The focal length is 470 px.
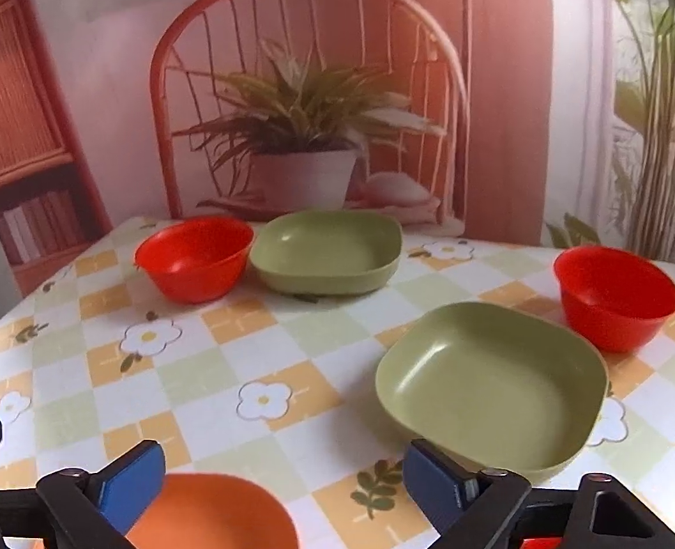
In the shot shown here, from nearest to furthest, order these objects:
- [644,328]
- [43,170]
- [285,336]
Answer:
1. [644,328]
2. [285,336]
3. [43,170]

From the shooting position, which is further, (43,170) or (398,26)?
(43,170)

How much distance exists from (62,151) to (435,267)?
0.578 meters

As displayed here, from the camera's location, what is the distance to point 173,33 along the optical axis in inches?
21.28

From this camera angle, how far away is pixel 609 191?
0.599 m

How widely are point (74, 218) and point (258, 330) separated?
1.645 feet

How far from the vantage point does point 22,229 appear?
694 mm

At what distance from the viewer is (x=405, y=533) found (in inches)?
9.32

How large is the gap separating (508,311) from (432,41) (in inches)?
14.46

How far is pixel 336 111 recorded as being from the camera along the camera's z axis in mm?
608

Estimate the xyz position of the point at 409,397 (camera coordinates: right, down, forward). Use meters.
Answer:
(0.050, 0.084, 0.320)

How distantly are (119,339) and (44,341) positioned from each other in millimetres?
92

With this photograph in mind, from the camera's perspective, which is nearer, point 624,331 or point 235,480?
point 235,480

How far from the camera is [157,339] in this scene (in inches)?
16.03

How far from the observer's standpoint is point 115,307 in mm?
458

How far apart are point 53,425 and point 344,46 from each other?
0.524 metres

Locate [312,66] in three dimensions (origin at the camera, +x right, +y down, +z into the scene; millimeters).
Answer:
(-26, -268, 572)

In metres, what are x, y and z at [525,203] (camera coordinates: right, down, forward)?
(0.267, -0.105, 0.638)

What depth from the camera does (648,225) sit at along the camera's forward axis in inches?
23.76

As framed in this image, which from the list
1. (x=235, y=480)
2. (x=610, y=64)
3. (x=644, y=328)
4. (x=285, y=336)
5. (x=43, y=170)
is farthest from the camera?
(x=43, y=170)

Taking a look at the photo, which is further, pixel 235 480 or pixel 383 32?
pixel 383 32

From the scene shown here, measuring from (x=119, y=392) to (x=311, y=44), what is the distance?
459 millimetres

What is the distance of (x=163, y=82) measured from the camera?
22.92 inches
